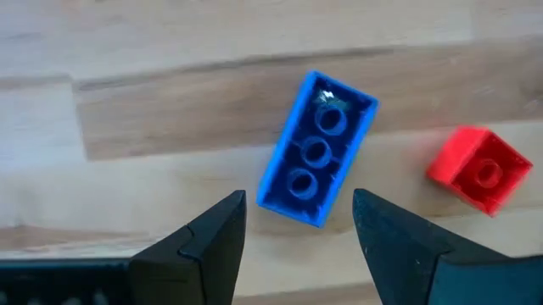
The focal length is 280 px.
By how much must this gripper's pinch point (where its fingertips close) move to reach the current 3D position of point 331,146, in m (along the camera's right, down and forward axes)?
(0.014, -0.022, 0.018)

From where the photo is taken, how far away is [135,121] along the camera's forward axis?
139 mm

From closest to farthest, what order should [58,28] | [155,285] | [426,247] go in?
[155,285] < [426,247] < [58,28]

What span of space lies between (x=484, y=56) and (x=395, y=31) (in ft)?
0.166

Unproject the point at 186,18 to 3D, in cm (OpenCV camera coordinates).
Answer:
(-4.4, -6.5, 13.1)

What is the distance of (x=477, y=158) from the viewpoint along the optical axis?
0.131 metres

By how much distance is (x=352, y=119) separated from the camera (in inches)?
4.94

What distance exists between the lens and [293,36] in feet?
0.447

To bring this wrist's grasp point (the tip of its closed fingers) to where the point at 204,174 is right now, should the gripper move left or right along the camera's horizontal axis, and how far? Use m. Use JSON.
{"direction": "left", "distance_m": 0.049}

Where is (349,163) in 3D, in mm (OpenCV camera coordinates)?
(33, 5, 127)

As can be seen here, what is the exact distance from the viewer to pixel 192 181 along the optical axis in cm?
14.6

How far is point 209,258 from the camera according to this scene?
0.065 m

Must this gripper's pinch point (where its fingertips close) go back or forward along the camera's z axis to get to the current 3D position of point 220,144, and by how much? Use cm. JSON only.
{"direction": "forward", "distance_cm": 3.5}

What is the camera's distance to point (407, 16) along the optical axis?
0.138 meters

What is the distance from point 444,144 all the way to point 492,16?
69 mm

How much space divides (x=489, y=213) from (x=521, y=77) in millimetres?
77

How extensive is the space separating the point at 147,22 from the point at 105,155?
0.228 feet

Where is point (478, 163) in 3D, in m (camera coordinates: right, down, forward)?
(0.097, 0.005, 0.132)

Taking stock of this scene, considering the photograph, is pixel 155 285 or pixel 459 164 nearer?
pixel 155 285

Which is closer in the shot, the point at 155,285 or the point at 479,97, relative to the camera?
the point at 155,285

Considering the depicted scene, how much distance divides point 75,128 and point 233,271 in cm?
11.4

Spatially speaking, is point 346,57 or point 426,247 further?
point 346,57

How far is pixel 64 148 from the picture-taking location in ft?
0.457

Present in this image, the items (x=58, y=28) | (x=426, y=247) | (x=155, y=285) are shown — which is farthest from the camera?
(x=58, y=28)

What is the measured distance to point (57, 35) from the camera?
0.129 metres

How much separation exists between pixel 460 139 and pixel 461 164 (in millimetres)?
20

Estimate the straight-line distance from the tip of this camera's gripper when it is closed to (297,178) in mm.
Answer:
21
